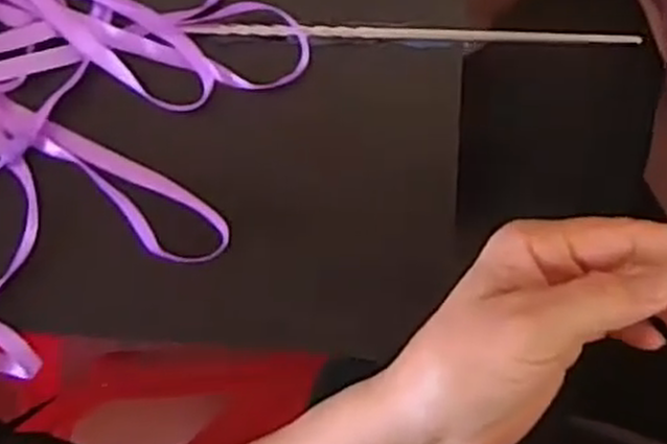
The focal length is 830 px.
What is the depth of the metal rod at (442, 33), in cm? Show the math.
Opposite edges: (190, 28), (642, 39)
True span: about 21.4 cm
Span in pixels = sqrt((642 - 190)^2 + (39 - 28)^2) = 452 px
Distance from the camera = focal length * true span / span in pixels = 830 * 21.4 / 452 = 39.3 cm
